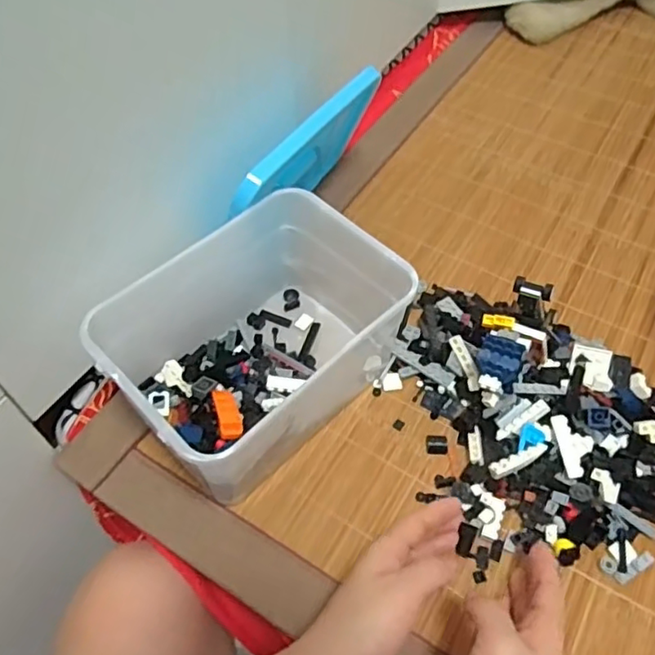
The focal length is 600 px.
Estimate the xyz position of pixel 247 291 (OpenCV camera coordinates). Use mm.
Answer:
(-74, -33, 553)

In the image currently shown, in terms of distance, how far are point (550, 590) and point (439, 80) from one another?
65.9 centimetres

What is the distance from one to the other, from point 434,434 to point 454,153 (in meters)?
0.37

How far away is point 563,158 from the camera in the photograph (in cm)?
70.7

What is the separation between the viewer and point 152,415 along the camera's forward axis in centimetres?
38.3

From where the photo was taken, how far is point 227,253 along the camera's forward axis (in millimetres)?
498

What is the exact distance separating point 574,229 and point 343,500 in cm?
38.4

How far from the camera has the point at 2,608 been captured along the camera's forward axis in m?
0.48

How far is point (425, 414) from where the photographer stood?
51.2cm

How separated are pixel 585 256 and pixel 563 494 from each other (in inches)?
10.52

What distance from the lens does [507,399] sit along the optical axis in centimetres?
49.1

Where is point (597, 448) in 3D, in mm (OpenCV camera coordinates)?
(211, 95, 472)

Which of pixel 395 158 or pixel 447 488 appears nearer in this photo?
pixel 447 488

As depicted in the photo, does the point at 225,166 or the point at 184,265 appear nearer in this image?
the point at 184,265

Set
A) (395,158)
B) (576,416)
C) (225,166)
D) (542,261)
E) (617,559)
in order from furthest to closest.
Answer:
(395,158), (542,261), (225,166), (576,416), (617,559)

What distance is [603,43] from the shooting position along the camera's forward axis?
0.86 m

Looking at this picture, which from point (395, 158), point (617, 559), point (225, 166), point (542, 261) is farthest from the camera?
point (395, 158)

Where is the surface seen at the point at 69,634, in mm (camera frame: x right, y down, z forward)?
(-191, 227, 446)

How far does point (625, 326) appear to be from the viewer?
564mm

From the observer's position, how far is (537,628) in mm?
346

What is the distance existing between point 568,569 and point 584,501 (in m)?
0.05

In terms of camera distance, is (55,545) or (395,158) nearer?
(55,545)

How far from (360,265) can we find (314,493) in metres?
0.18
